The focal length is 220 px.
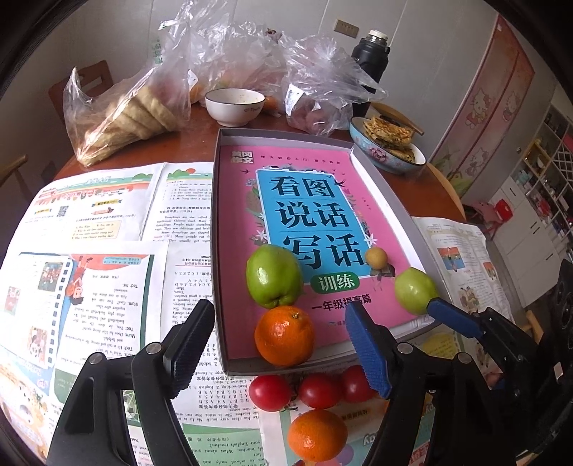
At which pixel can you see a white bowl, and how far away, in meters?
(235,106), 0.312 meters

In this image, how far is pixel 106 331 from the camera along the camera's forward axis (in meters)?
0.134

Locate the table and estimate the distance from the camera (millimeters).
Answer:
(441, 201), 394 millimeters

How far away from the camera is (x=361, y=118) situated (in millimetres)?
430

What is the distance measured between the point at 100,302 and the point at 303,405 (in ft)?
0.642

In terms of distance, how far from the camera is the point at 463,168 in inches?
56.73

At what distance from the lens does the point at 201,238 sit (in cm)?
21.4

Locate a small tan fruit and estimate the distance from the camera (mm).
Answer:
(376, 257), 209 mm

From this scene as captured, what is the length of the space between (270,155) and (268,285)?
0.742 ft

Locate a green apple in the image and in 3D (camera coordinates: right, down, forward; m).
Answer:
(274, 276), at (-0.005, 0.021, 0.150)

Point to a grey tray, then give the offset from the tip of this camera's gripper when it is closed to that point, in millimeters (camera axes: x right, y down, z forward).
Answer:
(390, 194), offset (150, -105, 143)

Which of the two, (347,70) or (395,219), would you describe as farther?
(347,70)

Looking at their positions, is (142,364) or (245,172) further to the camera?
(245,172)

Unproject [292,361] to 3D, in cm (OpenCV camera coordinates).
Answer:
(0.6, 7.2, 12.5)

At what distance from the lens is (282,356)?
4.87 inches

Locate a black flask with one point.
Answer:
(369,61)

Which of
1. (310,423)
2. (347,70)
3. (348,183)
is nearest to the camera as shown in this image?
(310,423)

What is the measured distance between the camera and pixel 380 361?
6.8cm

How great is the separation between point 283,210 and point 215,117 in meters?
0.249

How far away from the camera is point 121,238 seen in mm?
190

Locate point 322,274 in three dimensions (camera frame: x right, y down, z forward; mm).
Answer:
(38, 28, 205)

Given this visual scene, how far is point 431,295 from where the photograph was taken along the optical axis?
16.9 centimetres

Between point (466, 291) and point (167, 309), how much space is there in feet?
1.285
